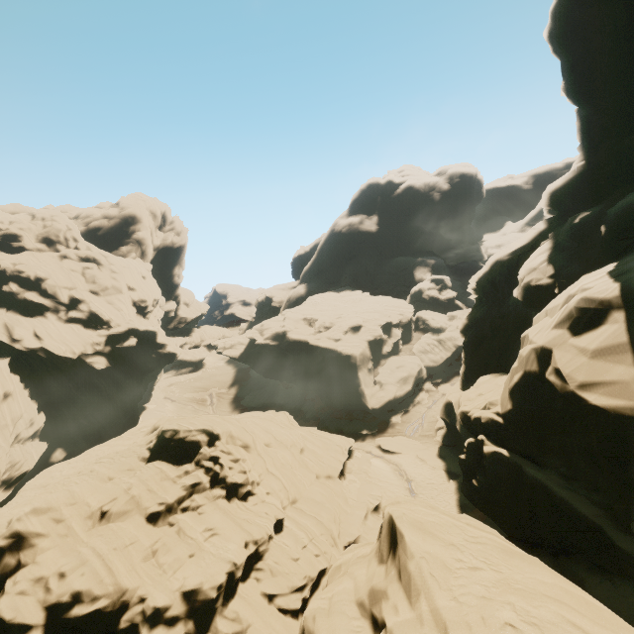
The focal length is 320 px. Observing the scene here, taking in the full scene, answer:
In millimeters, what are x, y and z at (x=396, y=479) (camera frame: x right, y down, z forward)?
(7637, 15607, 30359)

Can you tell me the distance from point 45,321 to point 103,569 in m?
45.4

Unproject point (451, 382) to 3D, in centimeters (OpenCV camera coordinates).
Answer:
(1984, 973, 4684)

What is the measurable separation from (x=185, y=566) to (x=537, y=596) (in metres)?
14.5

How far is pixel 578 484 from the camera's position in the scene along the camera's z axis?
13.6 metres

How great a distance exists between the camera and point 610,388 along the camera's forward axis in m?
11.1

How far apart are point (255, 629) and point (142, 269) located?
6227 cm

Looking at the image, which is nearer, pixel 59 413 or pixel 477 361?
pixel 477 361

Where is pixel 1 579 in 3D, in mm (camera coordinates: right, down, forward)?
(-13009, 10803, 13070)

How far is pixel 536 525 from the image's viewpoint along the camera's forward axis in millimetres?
14695

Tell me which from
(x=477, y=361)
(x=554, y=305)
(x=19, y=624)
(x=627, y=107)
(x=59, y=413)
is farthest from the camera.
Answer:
(x=59, y=413)

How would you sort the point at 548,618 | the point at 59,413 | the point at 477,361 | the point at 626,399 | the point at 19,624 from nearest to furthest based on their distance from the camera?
the point at 548,618 → the point at 626,399 → the point at 19,624 → the point at 477,361 → the point at 59,413

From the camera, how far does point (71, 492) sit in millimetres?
15547

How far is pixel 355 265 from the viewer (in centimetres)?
7900

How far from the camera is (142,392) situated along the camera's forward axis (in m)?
52.5

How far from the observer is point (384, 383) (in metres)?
44.3

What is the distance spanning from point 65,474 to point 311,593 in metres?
22.5

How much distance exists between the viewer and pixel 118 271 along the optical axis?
2211 inches

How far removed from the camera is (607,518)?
11.9m

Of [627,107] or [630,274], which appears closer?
[630,274]

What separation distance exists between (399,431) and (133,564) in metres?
31.6

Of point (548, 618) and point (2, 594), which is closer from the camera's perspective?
point (548, 618)

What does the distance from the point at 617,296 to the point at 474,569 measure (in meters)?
11.6
